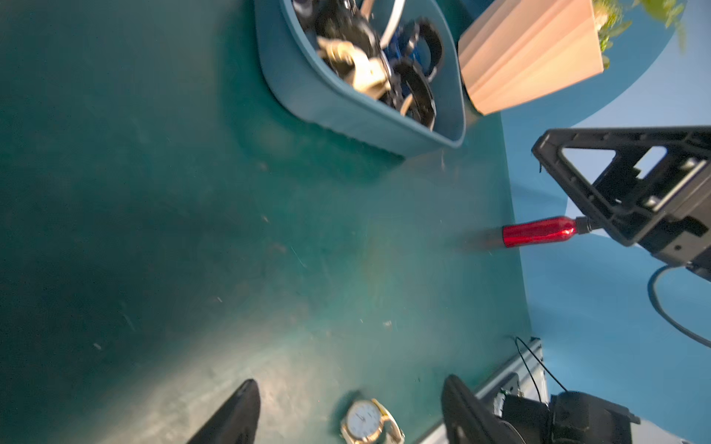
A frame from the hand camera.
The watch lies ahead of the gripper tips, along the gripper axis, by 0.056 metres.
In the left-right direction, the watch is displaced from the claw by 0.012 metres right.
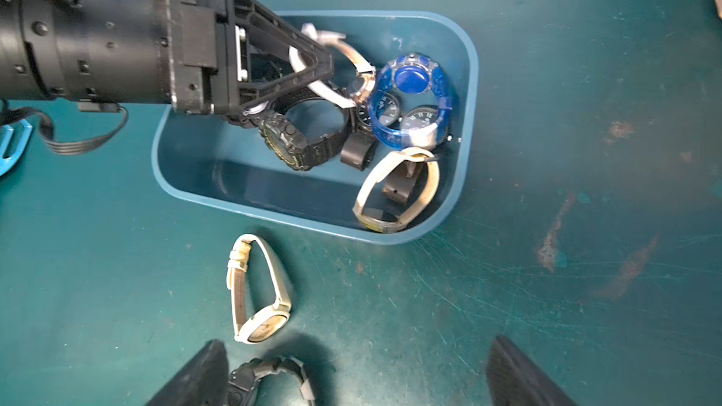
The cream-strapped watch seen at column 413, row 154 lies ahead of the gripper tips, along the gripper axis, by 0.161 metres.
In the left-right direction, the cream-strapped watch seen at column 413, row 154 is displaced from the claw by 0.048 metres right.
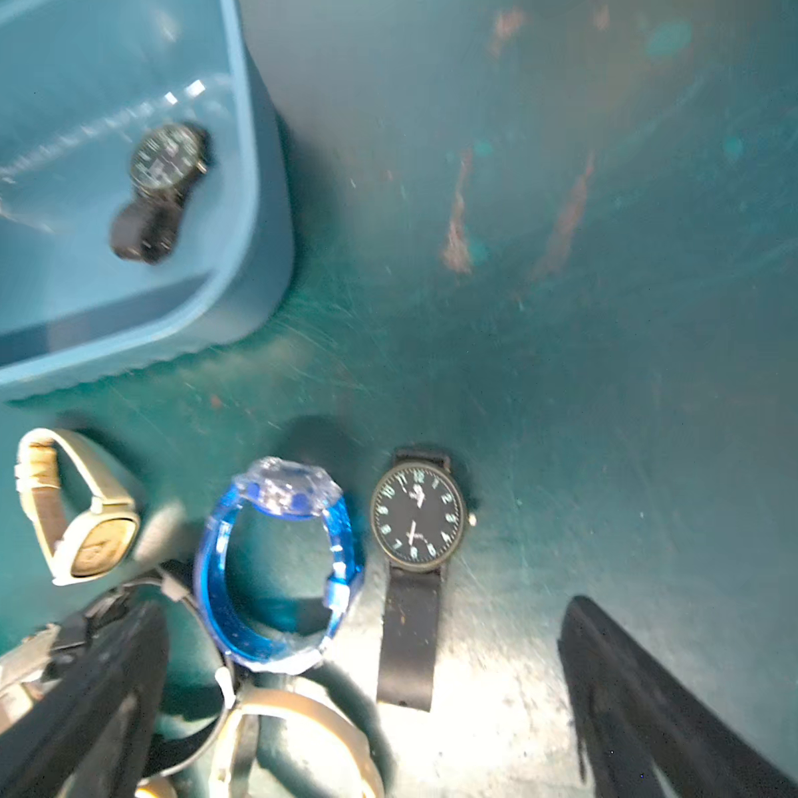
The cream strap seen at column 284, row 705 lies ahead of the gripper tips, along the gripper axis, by 0.045 metres.
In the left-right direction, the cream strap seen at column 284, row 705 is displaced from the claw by 0.027 metres left.
